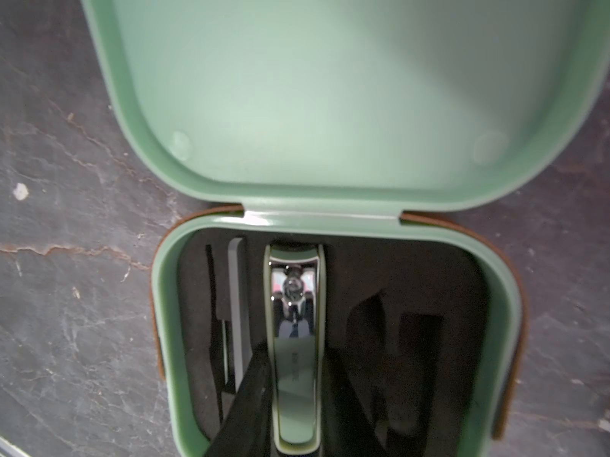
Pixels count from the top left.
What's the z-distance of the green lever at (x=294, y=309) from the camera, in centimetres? 7.8cm
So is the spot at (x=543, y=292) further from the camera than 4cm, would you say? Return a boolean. True
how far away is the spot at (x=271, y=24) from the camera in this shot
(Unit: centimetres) 5.7cm
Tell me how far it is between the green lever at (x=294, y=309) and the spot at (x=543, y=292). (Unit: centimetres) 7.9cm
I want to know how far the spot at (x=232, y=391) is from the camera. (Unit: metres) 0.100m
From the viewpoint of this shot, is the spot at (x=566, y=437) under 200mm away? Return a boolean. True
